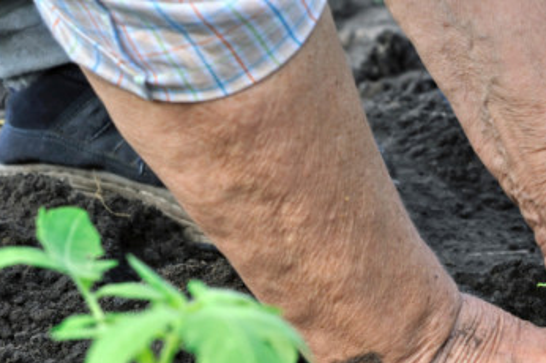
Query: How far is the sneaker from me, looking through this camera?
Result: 93.0 cm.
